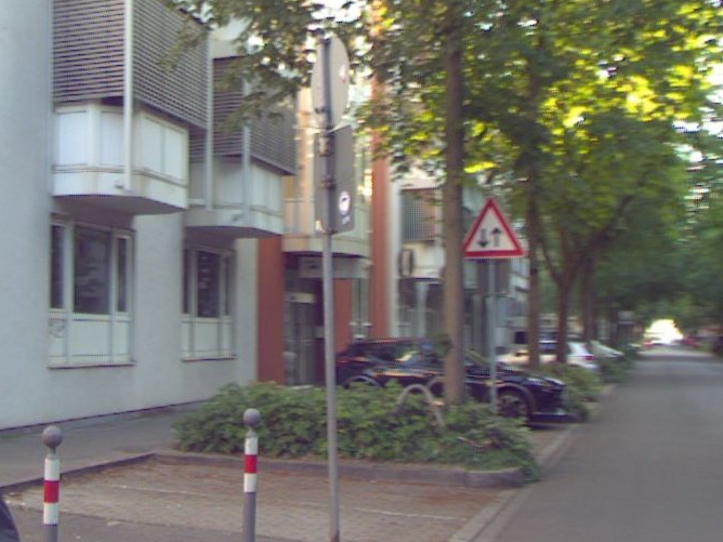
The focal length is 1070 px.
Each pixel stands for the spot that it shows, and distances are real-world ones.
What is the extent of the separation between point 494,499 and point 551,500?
509 millimetres

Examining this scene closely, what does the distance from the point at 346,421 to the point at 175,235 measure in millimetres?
7763

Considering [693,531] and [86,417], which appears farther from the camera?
[86,417]

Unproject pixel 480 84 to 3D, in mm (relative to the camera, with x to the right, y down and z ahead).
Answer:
(1395, -2206, 13756)

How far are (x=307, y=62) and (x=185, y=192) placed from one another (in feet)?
32.7

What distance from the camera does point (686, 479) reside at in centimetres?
1191

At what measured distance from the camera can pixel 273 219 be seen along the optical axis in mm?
20881

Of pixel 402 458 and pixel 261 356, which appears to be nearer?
pixel 402 458

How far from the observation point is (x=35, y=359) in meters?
14.4

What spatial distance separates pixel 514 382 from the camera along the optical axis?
1977 cm

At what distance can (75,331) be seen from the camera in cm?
1570

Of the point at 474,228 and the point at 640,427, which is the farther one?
the point at 640,427

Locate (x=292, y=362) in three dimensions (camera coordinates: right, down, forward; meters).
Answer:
(-1.97, 2.49, 29.93)

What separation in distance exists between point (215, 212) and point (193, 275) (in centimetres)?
408

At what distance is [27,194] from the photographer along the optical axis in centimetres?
1429

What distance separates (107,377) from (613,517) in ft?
30.6

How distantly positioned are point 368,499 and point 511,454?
2.92m

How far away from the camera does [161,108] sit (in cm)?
1594

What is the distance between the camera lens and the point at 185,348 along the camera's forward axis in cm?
1971

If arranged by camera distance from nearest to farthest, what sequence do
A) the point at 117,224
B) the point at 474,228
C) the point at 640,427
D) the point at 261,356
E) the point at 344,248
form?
the point at 474,228, the point at 117,224, the point at 640,427, the point at 261,356, the point at 344,248

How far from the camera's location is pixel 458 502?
10109 mm

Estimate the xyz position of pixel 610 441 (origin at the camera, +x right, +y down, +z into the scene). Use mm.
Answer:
(3438, 2338, 15809)

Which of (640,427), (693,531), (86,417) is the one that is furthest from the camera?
(640,427)
